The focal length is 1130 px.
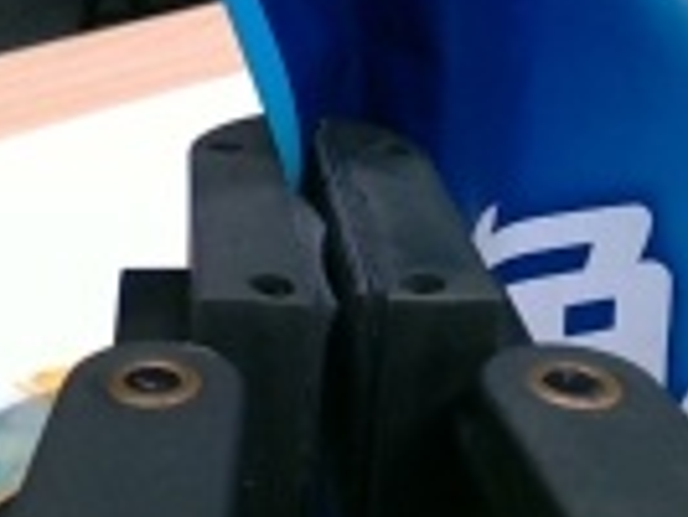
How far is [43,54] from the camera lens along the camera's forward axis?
1.694 feet

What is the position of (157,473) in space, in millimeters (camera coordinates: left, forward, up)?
(11, 66, -13)

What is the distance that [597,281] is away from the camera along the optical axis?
140 millimetres

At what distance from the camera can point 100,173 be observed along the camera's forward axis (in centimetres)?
42.3

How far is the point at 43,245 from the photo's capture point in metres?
0.389

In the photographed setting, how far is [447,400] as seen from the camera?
0.084m

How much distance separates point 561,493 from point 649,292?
3.21 inches

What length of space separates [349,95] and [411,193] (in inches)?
1.00

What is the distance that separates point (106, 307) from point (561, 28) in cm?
26.4

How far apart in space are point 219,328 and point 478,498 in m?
0.022

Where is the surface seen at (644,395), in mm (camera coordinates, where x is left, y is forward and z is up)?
(-20, 78, -9)

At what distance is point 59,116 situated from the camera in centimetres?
47.3

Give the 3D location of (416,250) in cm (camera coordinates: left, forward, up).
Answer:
(-0.5, 8.8, 0.1)

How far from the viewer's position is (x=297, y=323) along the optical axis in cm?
8.3

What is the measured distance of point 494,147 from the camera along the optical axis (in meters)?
0.125

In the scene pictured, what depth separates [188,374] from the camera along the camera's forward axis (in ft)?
0.248

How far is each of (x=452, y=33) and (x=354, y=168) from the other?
22 millimetres
